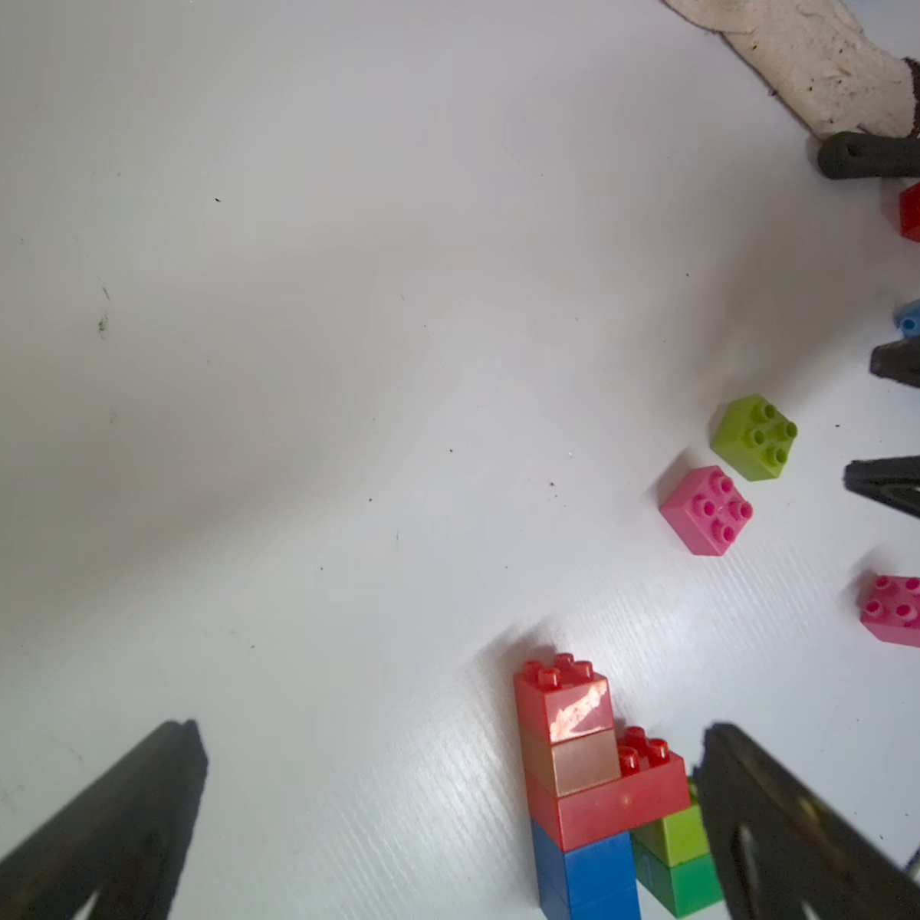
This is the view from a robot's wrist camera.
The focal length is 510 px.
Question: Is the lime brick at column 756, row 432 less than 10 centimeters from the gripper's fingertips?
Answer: no

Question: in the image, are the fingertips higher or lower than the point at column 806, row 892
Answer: The fingertips are higher in the image.

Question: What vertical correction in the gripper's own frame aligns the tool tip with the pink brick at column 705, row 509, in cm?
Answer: Shift 5.0 centimeters down.

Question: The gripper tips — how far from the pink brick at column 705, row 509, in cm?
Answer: Distance is 20.9 centimeters.

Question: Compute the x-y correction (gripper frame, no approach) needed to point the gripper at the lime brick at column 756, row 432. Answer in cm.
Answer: Shift 16.1 centimeters right and 2.2 centimeters down.

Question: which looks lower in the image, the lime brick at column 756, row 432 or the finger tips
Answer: In the image, the finger tips appear lower than the lime brick at column 756, row 432.

